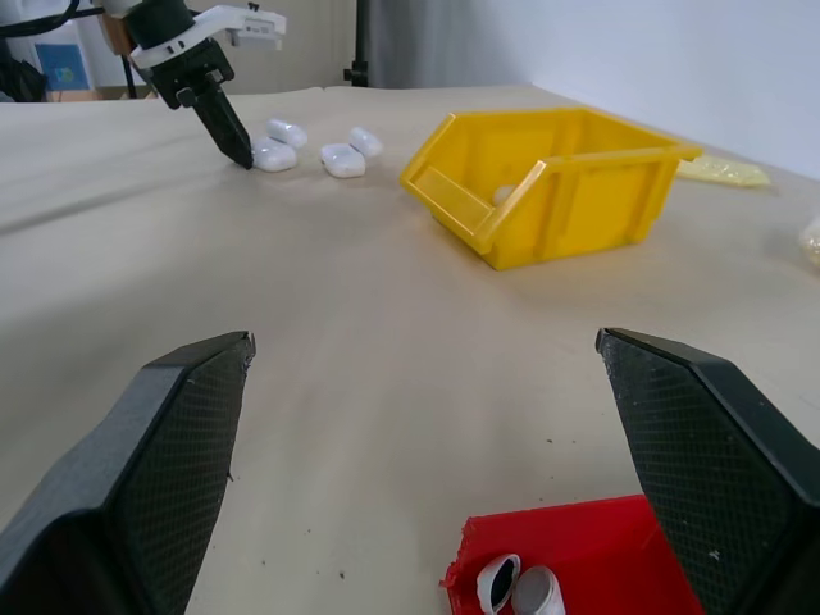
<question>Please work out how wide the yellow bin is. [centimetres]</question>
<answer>19.6 cm</answer>
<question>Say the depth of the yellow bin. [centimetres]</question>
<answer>33.4 cm</answer>
